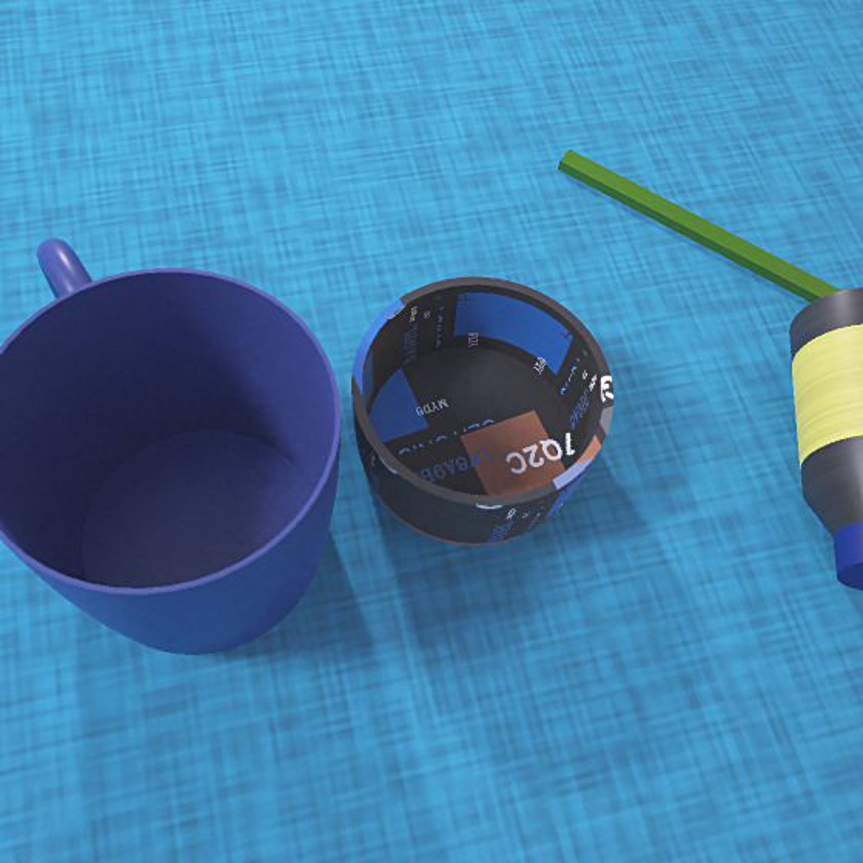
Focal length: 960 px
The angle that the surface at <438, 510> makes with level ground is 88°.
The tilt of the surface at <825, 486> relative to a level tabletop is 77°.
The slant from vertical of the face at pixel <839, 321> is 47°.
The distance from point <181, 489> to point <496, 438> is 4.2 in.
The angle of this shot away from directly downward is 28°.
